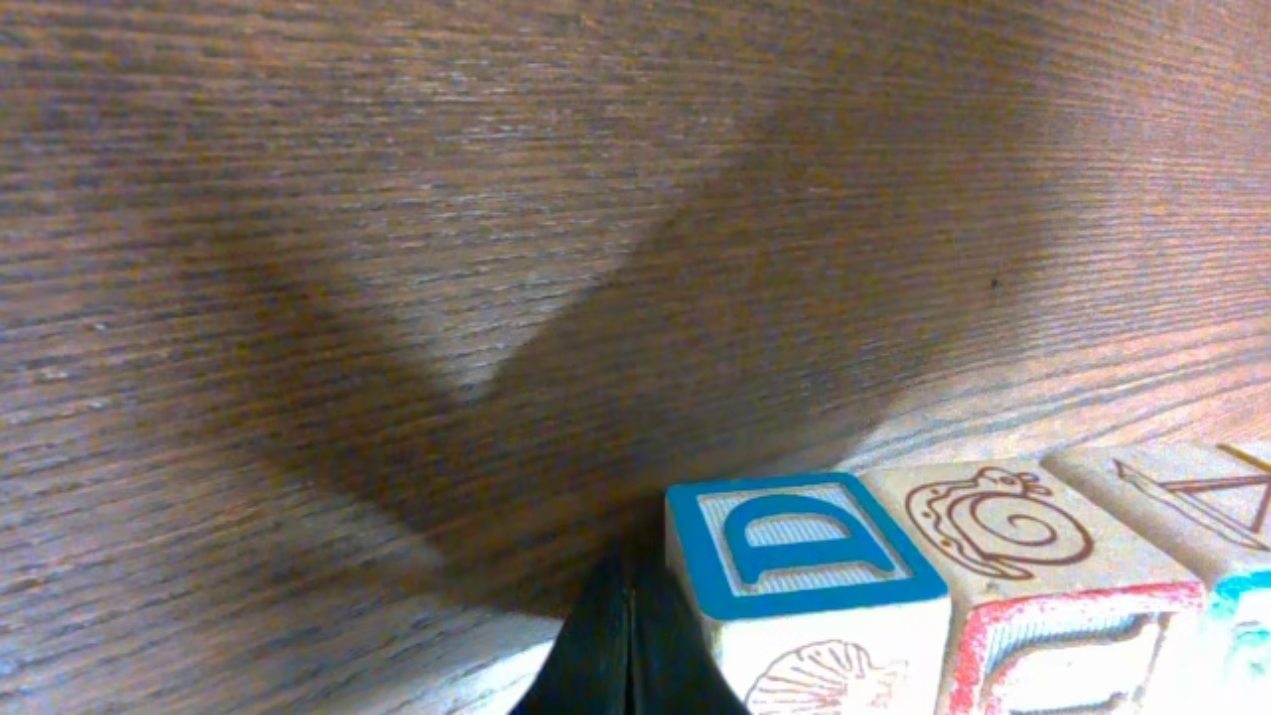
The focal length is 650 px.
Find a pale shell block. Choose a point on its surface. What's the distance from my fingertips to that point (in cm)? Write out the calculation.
Where the fingertips would meet: pixel (631, 588), depth ≈ 9.5 cm
Pale shell block: pixel (819, 594), depth ≈ 7.5 cm
Ahead = object depth − fingertip depth = 7.5 − 9.5 = -2.0 cm
Right of the fingertips ≈ 2.2 cm
Down from the fingertips ≈ -0.6 cm
Total distance = √(ahead² + right² + down²) = √((-2.0)² + 2.2² + (-0.6)²) = 3.0 cm
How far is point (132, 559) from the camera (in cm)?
6.4
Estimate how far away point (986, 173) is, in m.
0.124
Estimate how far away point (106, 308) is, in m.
0.058
